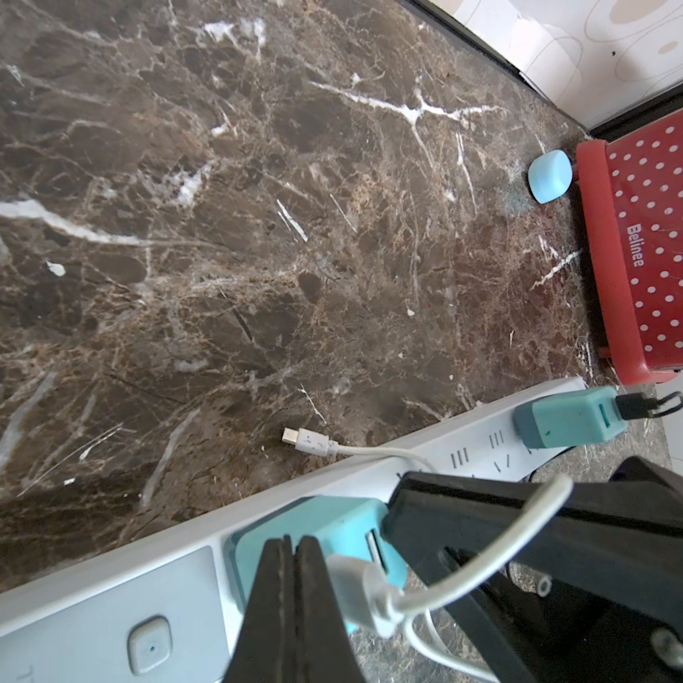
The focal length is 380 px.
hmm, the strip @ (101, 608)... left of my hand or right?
Left
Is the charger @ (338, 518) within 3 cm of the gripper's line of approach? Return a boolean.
True
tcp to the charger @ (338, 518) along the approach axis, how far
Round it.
0.02 m
